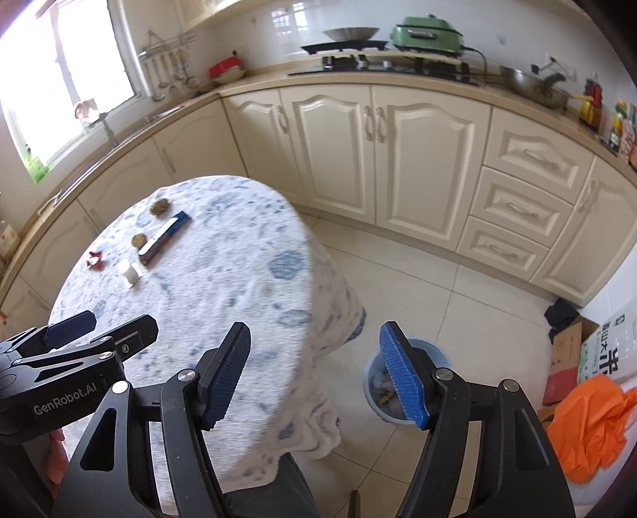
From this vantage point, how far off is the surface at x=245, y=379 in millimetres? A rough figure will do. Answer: The depth is 183 mm.
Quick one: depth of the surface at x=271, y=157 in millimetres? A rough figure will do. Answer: Depth: 1183 mm.
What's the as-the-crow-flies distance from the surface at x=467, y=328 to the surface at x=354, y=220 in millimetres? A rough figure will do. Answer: Around 749 mm.
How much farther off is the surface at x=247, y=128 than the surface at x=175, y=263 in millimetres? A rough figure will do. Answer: 808 mm farther.
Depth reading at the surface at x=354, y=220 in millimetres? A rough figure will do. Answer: Looks like 1226 mm.
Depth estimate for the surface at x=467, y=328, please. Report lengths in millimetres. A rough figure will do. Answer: Roughly 822 mm.
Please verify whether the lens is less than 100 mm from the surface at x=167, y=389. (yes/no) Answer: Yes.
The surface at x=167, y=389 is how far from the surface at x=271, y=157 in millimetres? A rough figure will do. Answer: Looks like 1271 mm.
